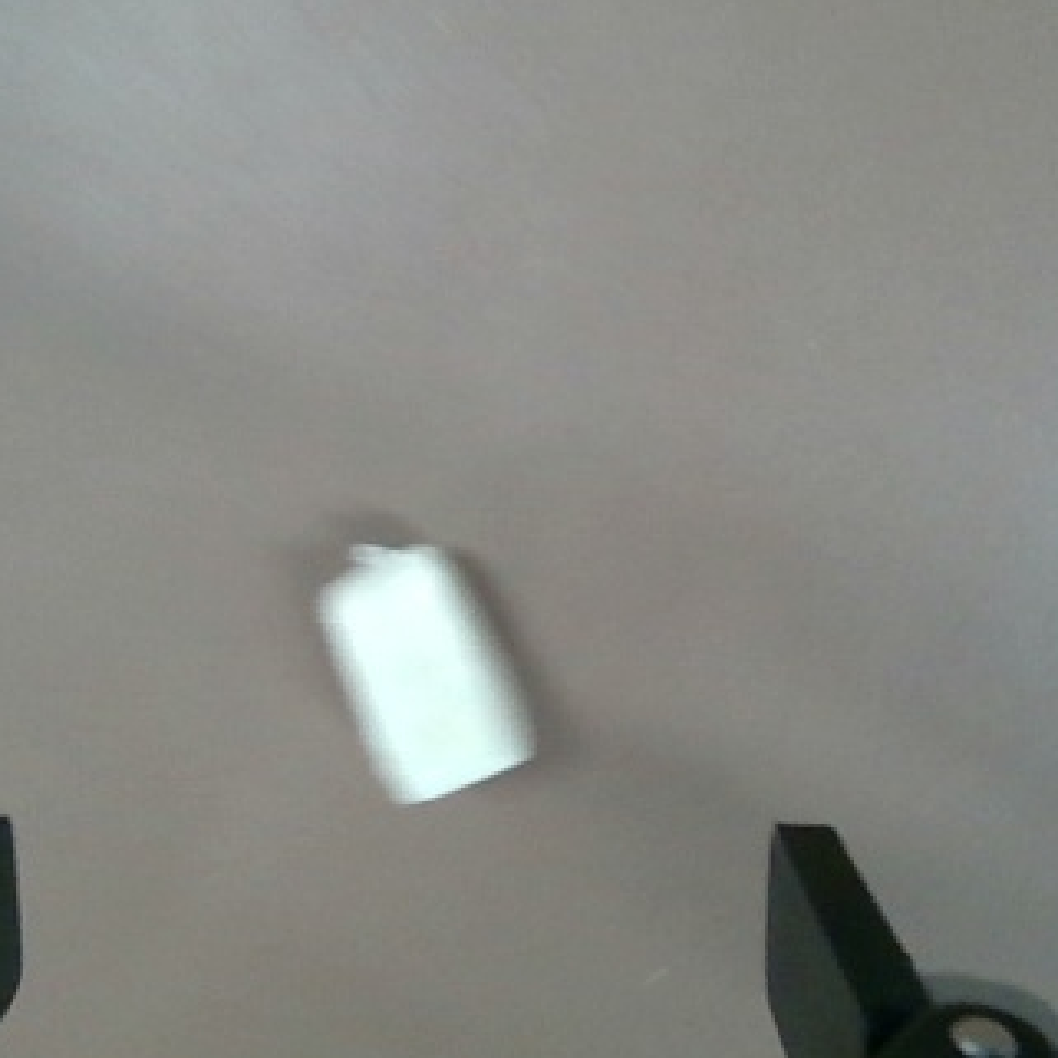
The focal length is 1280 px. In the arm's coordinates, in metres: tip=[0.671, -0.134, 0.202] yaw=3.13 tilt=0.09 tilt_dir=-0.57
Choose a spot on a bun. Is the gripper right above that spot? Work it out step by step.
Bun: pixel (430, 674)
Going straight down, the gripper lands at: (490, 604)
Offset right in the picture ≈ -0.018 m
Offset up in the picture ≈ -0.019 m
Picture right, in the arm's axes = (cos(yaw), sin(yaw)) = (cos(3.13), sin(3.13)) = (-1.000, 0.012)
Picture up, in the arm's axes = (-sin(yaw), cos(yaw)) = (-0.012, -1.000)
Move = offset right * picture right + offset up * picture up = -0.018 * (-1.000, 0.012) + (-0.019) * (-0.012, -1.000) = (0.018, 0.019) m
Goal = tip + move = (0.671, -0.134) + (0.018, 0.019) = (0.689, -0.115) m
Distance to move = sqrt(0.018^2 + 0.019^2) = 0.026 m
Lined up (within 0.02 m)? 0.026 >= 0.02, so no
